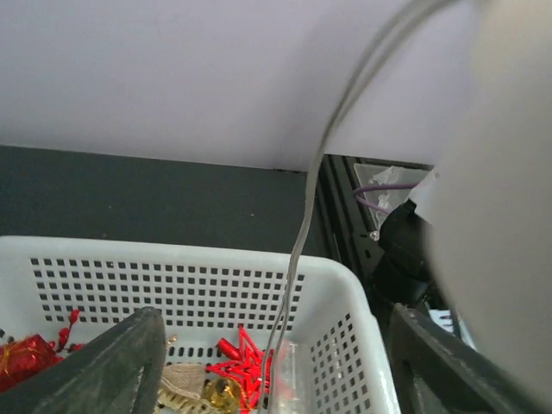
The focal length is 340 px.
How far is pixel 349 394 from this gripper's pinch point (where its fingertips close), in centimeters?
21.8

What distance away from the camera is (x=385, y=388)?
24.8cm

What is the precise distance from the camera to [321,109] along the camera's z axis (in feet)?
1.97

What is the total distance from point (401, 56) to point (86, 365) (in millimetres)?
610

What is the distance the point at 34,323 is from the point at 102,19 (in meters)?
0.42

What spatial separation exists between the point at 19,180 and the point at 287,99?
430 millimetres

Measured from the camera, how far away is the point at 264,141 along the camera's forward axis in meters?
0.63

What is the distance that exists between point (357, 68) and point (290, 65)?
10.9 cm

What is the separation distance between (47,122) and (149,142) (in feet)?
0.56

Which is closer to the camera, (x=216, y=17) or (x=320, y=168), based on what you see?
(x=216, y=17)

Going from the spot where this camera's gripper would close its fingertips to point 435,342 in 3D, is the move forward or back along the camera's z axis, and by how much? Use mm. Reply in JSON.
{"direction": "back", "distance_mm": 27}

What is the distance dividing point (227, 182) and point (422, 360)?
50.4 cm

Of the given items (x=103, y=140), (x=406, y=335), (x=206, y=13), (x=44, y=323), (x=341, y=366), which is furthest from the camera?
(x=103, y=140)

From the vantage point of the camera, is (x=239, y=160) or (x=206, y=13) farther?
(x=239, y=160)

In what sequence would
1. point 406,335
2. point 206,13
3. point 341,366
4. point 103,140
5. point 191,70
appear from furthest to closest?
point 103,140
point 191,70
point 206,13
point 341,366
point 406,335

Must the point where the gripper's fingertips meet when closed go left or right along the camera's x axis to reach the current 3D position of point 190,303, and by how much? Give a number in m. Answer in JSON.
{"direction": "left", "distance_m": 0.087}

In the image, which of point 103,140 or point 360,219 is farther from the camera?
point 103,140

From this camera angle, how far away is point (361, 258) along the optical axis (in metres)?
0.47

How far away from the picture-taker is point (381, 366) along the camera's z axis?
0.26 metres

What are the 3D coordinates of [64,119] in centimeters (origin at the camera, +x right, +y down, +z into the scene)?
(-36.7, -15.5, 57.8)

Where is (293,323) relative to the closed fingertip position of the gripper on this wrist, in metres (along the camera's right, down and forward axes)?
(0.017, 0.089, 0.264)

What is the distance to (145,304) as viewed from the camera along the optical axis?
13.00 inches

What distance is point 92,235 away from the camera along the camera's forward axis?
1.425 ft

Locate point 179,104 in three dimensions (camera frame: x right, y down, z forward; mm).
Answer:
(-166, -178, 575)

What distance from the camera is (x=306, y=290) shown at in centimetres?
33.7

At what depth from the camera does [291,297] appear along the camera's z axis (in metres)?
0.34

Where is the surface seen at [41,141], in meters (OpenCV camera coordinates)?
(-0.425, -0.122, 0.604)
